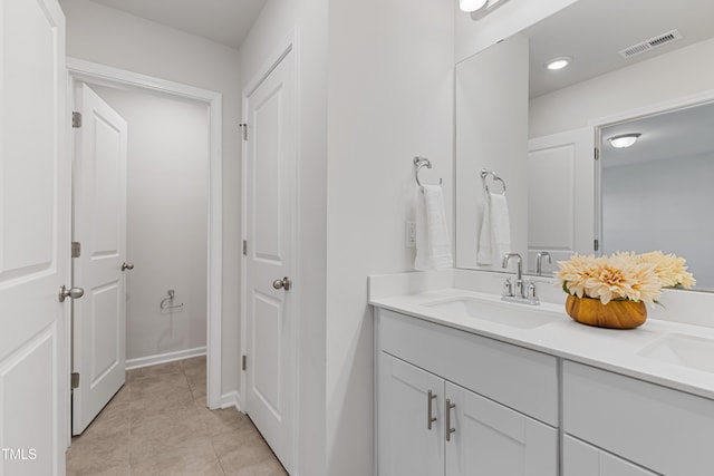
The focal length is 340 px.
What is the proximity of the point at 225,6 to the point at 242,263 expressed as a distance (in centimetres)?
152

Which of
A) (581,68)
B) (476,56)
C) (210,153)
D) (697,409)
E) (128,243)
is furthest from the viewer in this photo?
(128,243)

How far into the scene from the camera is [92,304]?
207cm

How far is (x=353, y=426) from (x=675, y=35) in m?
1.77

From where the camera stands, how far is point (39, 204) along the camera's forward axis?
3.64 ft

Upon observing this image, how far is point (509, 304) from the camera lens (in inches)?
52.7

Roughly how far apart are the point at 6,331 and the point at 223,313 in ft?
4.73

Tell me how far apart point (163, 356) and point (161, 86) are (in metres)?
2.25

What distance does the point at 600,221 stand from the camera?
124cm

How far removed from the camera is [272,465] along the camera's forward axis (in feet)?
5.56

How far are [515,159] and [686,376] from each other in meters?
1.08

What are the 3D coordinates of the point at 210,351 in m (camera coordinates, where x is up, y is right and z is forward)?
(-0.76, -0.98, 2.28)

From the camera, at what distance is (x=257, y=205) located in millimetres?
2045

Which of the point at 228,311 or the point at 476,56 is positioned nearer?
the point at 476,56

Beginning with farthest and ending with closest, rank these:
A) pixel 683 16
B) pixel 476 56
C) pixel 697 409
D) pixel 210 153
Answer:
pixel 210 153, pixel 476 56, pixel 683 16, pixel 697 409

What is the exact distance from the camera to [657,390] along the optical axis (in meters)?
0.67

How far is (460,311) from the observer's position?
4.89 ft

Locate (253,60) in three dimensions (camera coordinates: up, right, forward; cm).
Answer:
(109, -64, 211)

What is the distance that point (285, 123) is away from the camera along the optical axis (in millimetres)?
1690

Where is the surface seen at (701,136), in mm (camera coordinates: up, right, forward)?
(305, 1033, 1029)

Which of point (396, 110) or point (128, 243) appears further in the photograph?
point (128, 243)

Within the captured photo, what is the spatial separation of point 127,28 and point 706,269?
2.90m

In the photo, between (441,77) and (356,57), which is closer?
(356,57)
